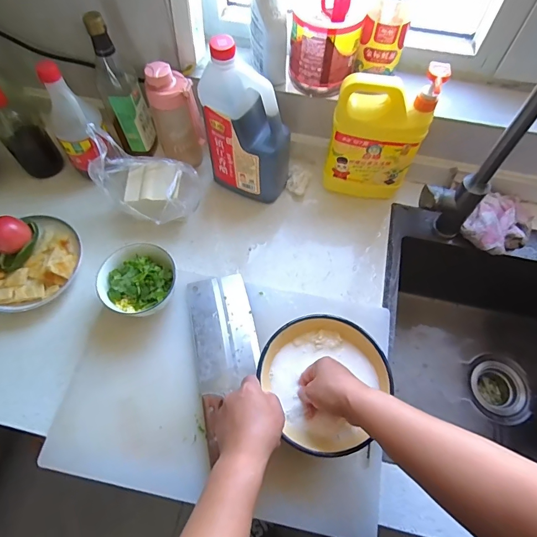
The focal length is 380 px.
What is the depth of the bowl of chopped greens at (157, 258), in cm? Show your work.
Edges: (96, 279), (175, 279)
True span ≈ 12.4 cm
Span in the image = 175 - 96 = 79 px
Distance from the camera = focal length * true span / span in the image = 380 * 12.4 / 79 = 59.6 cm
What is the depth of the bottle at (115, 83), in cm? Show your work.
Edges: (92, 10), (141, 154)
True span ≈ 26.3 cm
Span in the image = sqrt((141 - 92)^2 + (154 - 10)^2) = 152 px
Distance from the camera = focal length * true span / span in the image = 380 * 26.3 / 152 = 65.8 cm
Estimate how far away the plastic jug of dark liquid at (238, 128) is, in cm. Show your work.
Edges: (227, 34), (259, 201)
True span ≈ 28.0 cm
Span in the image = sqrt((259 - 227)^2 + (201 - 34)^2) = 170 px
Distance from the camera = focal length * true span / span in the image = 380 * 28.0 / 170 = 62.6 cm
